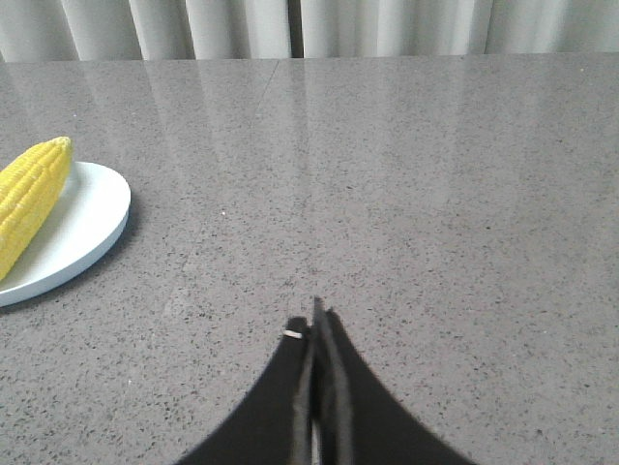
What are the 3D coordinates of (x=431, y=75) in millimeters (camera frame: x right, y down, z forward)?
(171, -199, 654)

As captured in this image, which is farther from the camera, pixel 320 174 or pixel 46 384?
pixel 320 174

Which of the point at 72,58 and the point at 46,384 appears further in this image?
the point at 72,58

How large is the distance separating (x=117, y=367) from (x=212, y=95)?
42.6 cm

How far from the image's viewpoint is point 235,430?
69mm

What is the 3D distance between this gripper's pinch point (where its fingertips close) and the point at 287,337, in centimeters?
2.0

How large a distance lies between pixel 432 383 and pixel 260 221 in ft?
0.64

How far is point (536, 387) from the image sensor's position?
272 millimetres

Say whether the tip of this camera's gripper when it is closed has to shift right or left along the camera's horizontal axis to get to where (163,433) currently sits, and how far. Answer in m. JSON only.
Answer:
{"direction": "left", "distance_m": 0.080}

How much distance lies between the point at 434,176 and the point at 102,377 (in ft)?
1.06

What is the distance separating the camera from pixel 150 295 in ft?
1.13

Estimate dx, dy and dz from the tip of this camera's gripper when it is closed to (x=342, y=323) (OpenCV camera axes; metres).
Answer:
(0.021, 0.036, 0.200)

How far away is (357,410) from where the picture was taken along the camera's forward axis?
74 millimetres

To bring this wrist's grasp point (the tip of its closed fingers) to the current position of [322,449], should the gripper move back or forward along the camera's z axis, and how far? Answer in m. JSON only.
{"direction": "back", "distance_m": 0.023}

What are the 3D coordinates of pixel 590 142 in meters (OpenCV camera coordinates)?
(0.287, -0.079, 0.486)

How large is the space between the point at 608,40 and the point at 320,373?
796 mm

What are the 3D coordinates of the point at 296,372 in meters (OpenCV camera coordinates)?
(-0.002, 0.027, 0.086)

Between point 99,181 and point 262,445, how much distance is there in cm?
43.0

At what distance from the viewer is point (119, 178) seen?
43.8cm

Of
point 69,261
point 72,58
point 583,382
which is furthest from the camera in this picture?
point 72,58

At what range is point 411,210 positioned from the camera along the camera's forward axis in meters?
0.41

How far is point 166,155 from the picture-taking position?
51.0 centimetres

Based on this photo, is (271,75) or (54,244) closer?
(54,244)

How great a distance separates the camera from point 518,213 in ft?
1.31

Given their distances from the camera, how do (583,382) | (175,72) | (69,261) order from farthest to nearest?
(175,72) > (69,261) > (583,382)

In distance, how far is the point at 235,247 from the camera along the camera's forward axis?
1.256 ft

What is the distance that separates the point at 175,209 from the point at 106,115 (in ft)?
0.81
